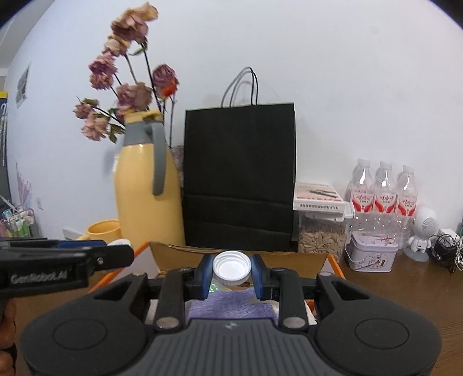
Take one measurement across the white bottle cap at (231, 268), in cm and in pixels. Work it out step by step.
Physical size ~ 2.1 cm
Endpoints: (231, 250), (231, 286)
Size in the image = 286 - 250 = 36 px
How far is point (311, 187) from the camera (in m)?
0.46
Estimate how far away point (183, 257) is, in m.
0.37
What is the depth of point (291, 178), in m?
0.40
